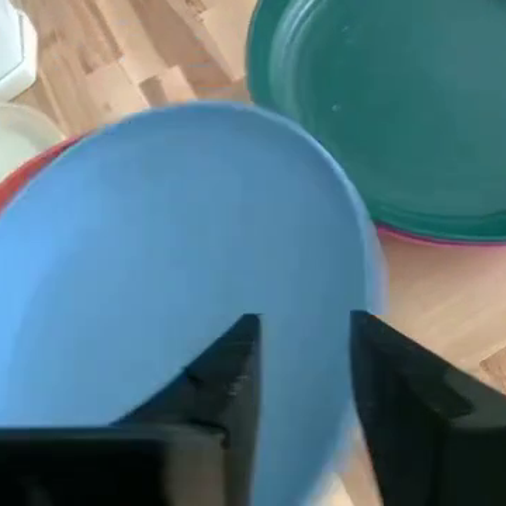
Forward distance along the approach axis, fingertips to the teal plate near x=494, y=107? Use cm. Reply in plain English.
To be level with the teal plate near x=494, y=107, the gripper must still advance 14.6 cm.
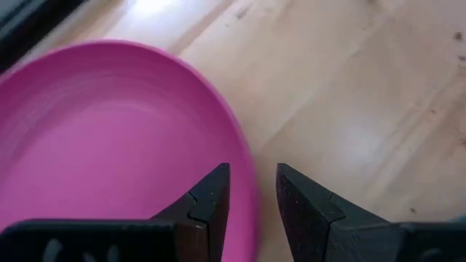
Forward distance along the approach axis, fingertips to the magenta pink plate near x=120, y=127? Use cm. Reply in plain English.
To be level with the magenta pink plate near x=120, y=127, the gripper must still advance 4.4 cm.
